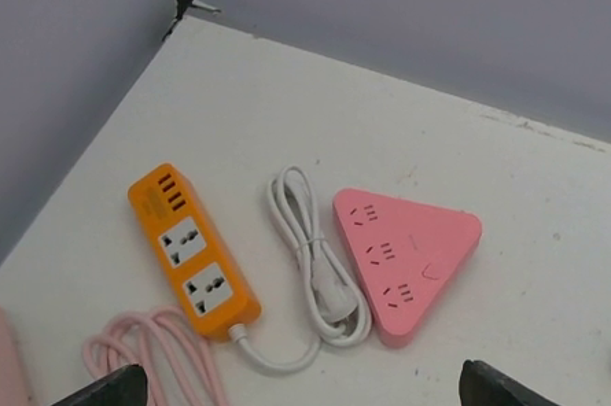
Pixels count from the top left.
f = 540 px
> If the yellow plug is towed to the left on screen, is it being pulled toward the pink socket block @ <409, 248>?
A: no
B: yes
A
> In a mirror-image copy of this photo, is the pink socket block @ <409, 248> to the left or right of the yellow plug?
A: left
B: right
A
